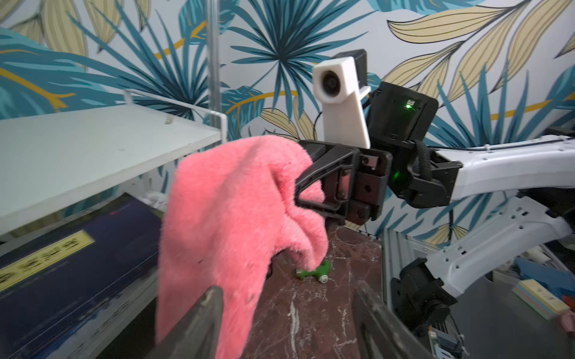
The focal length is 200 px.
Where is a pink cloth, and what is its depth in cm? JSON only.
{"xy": [234, 218], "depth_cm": 11.5}
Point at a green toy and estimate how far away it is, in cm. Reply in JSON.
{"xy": [322, 273], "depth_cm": 51.9}
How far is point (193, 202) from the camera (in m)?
0.131
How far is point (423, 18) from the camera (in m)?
0.489
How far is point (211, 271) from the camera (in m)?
0.107
